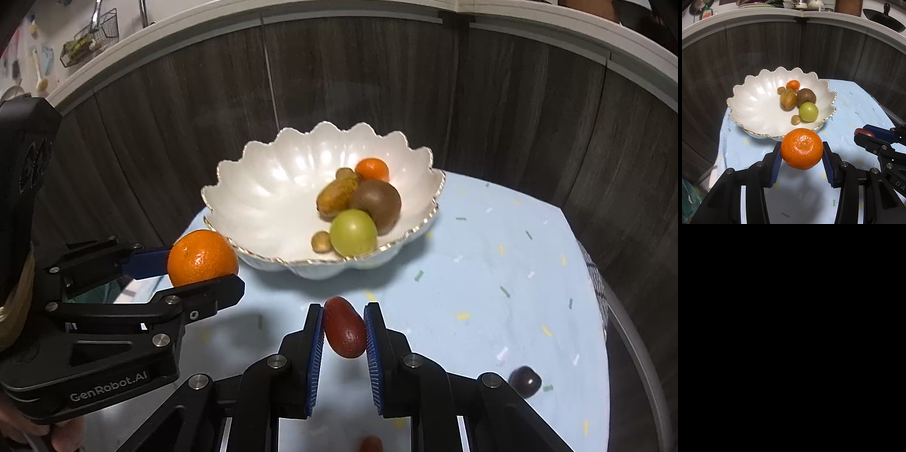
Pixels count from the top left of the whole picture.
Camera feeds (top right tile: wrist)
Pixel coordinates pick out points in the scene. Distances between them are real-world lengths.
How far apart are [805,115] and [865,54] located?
1.411ft

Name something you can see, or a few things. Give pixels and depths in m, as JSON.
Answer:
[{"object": "white scalloped bowl", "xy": [751, 103], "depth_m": 0.304}, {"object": "large orange mandarin", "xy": [802, 148], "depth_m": 0.092}]

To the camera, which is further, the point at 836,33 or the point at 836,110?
the point at 836,33

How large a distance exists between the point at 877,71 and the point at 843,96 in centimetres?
24.4

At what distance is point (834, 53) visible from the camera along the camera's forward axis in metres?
0.47

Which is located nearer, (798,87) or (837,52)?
(798,87)

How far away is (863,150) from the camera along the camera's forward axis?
0.21 metres

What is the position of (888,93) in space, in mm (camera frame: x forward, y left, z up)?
(361, -463, 98)

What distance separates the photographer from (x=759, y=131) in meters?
0.23

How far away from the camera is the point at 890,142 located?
0.09 m

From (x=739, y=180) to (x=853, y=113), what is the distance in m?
0.34

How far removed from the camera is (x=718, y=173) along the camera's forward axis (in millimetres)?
162

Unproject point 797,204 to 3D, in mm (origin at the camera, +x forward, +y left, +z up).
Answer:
(138, -3, -168)

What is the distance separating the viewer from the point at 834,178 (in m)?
0.06

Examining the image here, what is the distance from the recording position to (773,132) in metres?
0.24

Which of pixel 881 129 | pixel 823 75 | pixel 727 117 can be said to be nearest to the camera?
pixel 881 129

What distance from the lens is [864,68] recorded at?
40.0cm

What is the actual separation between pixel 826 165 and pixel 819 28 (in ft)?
2.06
